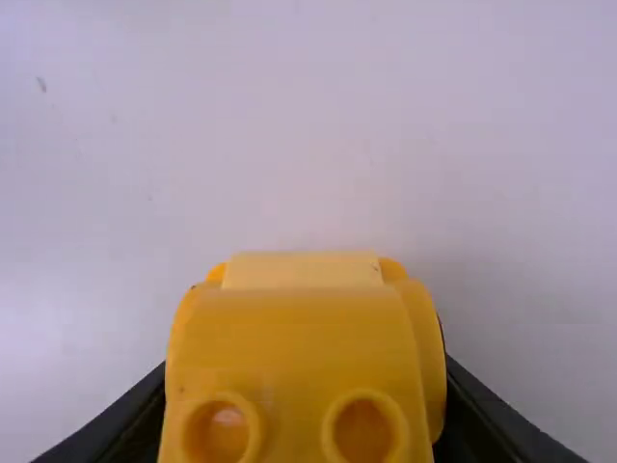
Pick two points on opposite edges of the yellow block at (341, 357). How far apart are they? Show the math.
True size ≈ 4.9 cm
Edges: (167, 357), (444, 357)
Apparent size = 444 − 167 = 277 px
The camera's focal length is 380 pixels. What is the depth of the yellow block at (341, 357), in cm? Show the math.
Distance from the camera = focal length × true size ÷ apparent size = 380 × 4.9 ÷ 277 = 6.7 cm
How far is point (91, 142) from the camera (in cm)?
13.8
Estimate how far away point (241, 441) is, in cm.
5.7
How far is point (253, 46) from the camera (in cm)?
13.3
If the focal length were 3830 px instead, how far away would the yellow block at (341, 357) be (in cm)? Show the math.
Distance from the camera = focal length × true size ÷ apparent size = 3830 × 4.9 ÷ 277 = 67.8 cm
